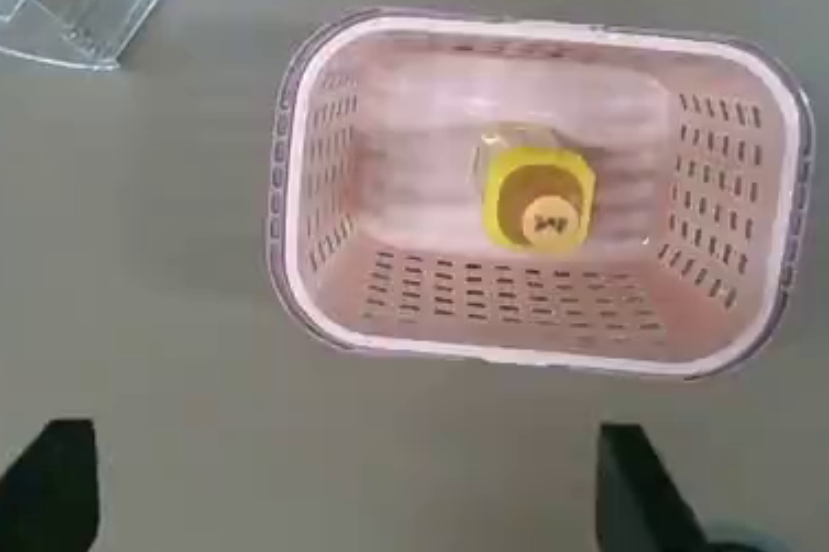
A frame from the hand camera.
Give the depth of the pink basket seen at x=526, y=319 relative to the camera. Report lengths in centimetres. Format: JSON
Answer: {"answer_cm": 55.2}
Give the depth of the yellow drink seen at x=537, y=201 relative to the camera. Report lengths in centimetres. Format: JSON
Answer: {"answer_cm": 43.3}
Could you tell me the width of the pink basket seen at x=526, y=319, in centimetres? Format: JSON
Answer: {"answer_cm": 19.9}
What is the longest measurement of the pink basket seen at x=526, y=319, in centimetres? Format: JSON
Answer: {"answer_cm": 30.0}
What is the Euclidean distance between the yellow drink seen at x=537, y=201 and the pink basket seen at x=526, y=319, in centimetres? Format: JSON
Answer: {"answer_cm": 14.5}
